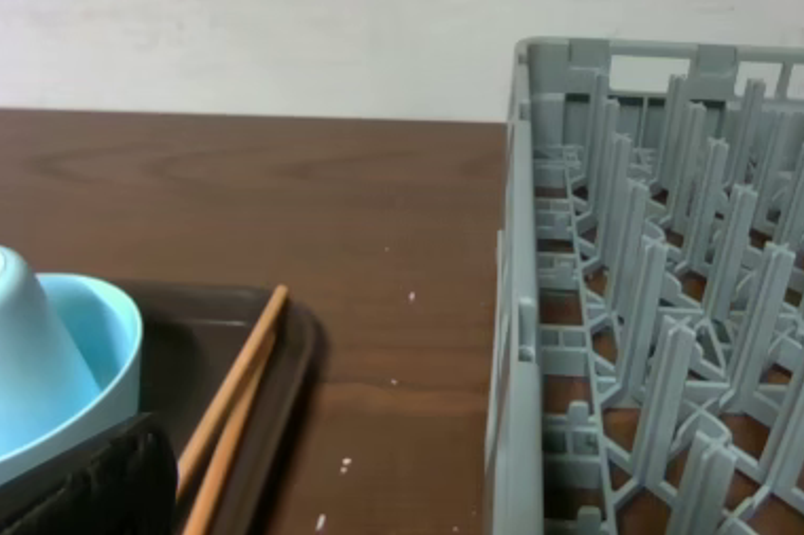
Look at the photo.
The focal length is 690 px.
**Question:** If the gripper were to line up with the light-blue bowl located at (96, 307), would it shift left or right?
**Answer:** It's left for the light-blue bowl located at (96, 307).

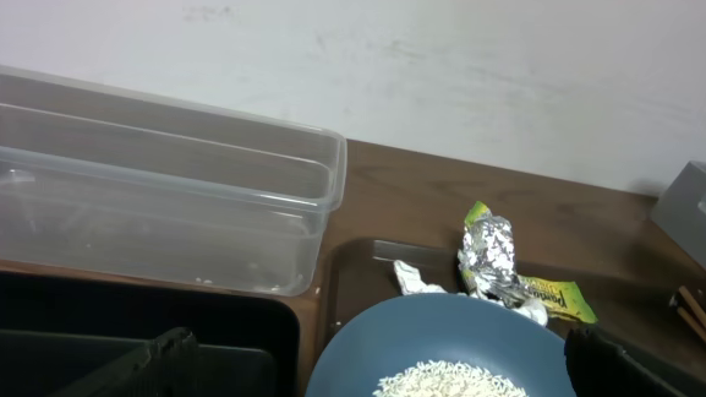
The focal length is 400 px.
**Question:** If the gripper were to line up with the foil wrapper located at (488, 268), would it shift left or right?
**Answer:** It's right for the foil wrapper located at (488, 268).

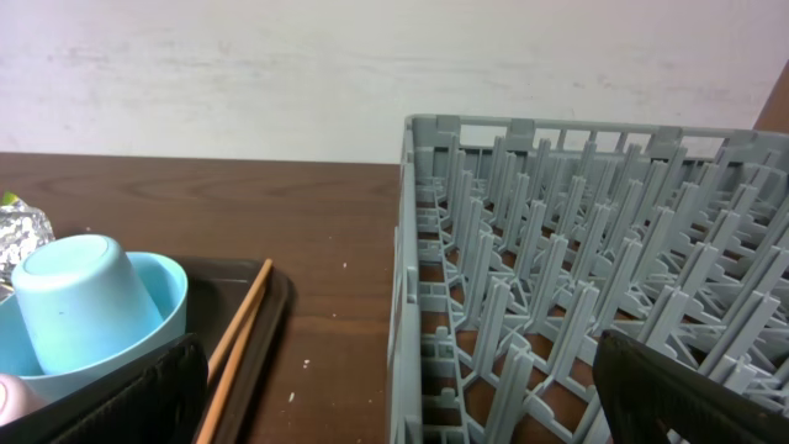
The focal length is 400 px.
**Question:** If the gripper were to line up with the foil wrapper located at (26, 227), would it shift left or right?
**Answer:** It's left for the foil wrapper located at (26, 227).

